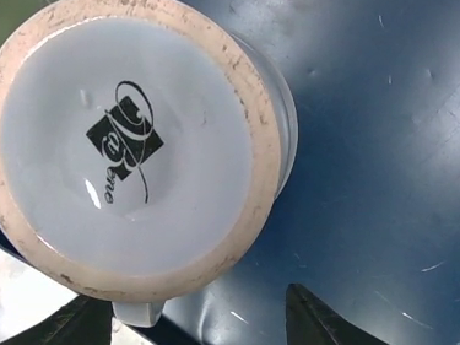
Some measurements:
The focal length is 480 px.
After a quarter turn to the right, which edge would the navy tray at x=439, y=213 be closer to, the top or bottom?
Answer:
bottom
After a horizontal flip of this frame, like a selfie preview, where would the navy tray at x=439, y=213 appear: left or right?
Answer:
left
